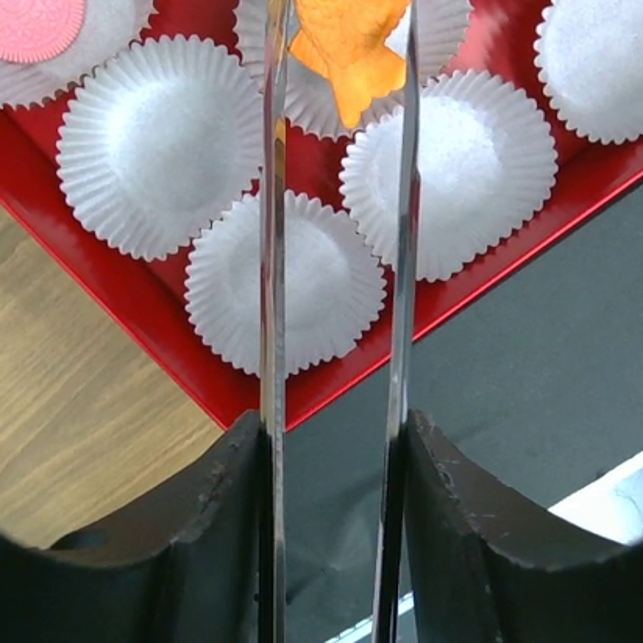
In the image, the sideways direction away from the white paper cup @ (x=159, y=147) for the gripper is right.
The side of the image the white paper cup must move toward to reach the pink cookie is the left.
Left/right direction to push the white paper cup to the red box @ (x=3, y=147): left.
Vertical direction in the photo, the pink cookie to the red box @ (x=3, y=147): down.
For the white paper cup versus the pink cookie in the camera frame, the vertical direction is down.
